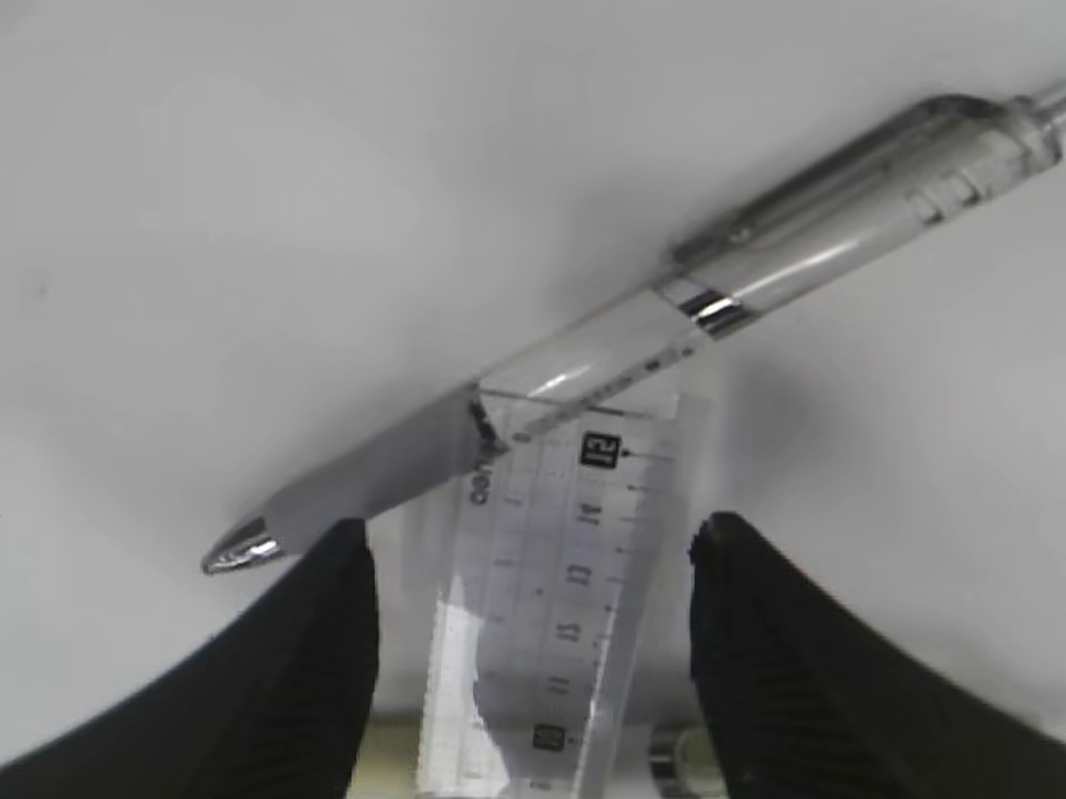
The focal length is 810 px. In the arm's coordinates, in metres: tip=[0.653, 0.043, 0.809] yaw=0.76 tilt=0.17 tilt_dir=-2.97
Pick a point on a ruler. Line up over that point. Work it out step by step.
Ruler: pixel (557, 523)
Going straight down, the gripper lands at: (527, 540)
Error right in the picture ≈ 0.004 m
Error up in the picture ≈ 0.006 m
Picture right, in the arm's axes = (cos(yaw), sin(yaw)) = (cos(0.76), sin(0.76)) = (0.725, 0.689)
Picture up, in the arm's axes = (-sin(yaw), cos(yaw)) = (-0.689, 0.725)
Move = error right × picture right + error up × picture up = 0.004 × (0.725, 0.689) + 0.006 × (-0.689, 0.725) = (-0.001, 0.007) m
Goal = tip + move = (0.653, 0.043) + (-0.001, 0.007) = (0.652, 0.050) m
Length of the move = √((-0.001)² + 0.007²) = 0.007 m
Lined up before moving (within 0.02 m)? 0.007 < 0.02, so yes
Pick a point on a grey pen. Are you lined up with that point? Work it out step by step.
Grey pen: pixel (956, 150)
Going straight down, the gripper lands at: (527, 540)
Error right in the picture ≈ 0.056 m
Error up in the picture ≈ 0.056 m
Picture right, in the arm's axes = (cos(yaw), sin(yaw)) = (cos(0.76), sin(0.76)) = (0.725, 0.689)
Picture up, in the arm's axes = (-sin(yaw), cos(yaw)) = (-0.689, 0.725)
Move = error right × picture right + error up × picture up = 0.056 × (0.725, 0.689) + 0.056 × (-0.689, 0.725) = (0.002, 0.079) m
Goal = tip + move = (0.653, 0.043) + (0.002, 0.079) = (0.655, 0.122) m
Length of the move = √(0.002² + 0.079²) = 0.079 m
Lined up (within 0.02 m)? 0.079 ≥ 0.02, so no
